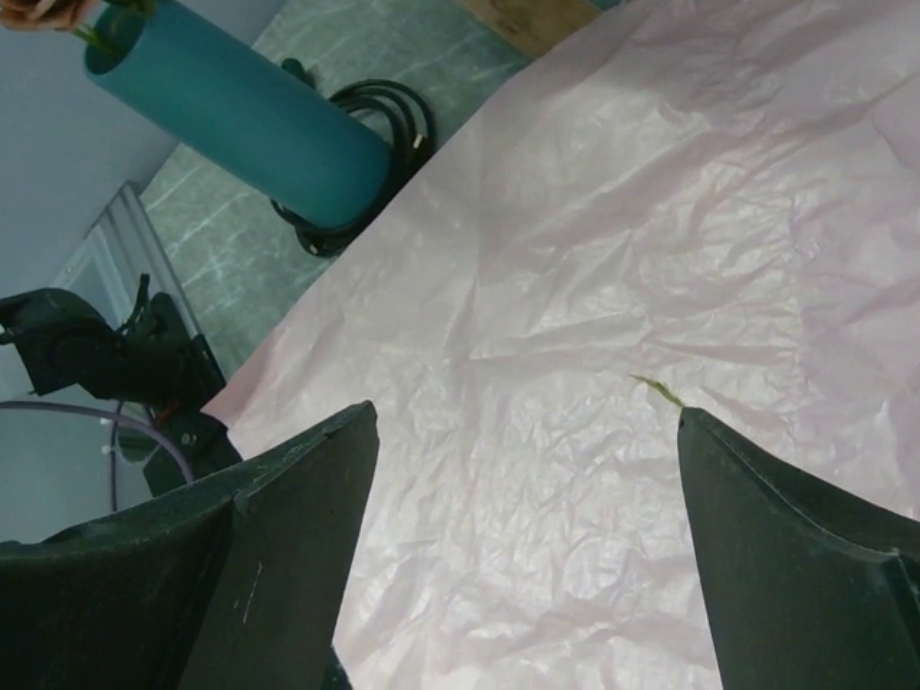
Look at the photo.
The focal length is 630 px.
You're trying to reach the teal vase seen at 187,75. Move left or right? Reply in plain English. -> To grasp the teal vase seen at 187,75, the jaws have to slide left.
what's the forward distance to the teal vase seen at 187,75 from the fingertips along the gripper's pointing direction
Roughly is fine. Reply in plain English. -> Ignoring sideways offset, the teal vase seen at 187,75 is ahead of the fingertips along the tool axis by 12 inches.
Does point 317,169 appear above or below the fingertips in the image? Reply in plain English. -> Point 317,169 appears above the fingertips in the image.
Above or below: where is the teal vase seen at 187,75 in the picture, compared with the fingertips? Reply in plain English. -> The teal vase seen at 187,75 appears above the fingertips in the picture.
